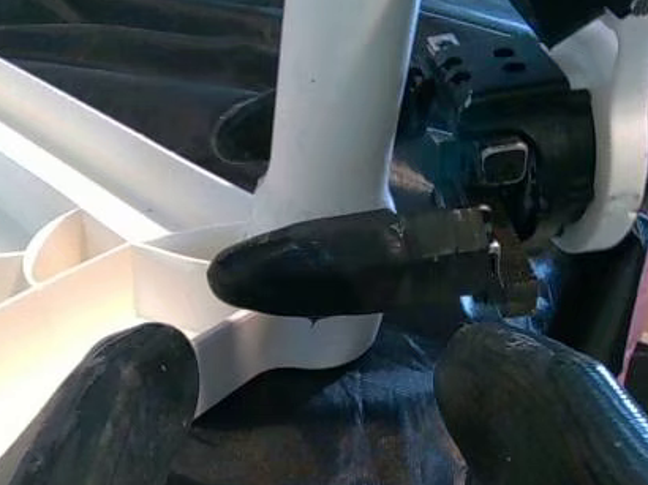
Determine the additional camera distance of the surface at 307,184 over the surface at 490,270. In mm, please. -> 26 millimetres
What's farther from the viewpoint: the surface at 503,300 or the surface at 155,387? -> the surface at 503,300
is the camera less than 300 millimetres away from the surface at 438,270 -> yes
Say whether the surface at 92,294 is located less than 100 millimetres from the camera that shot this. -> no
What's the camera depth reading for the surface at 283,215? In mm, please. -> 187 millimetres
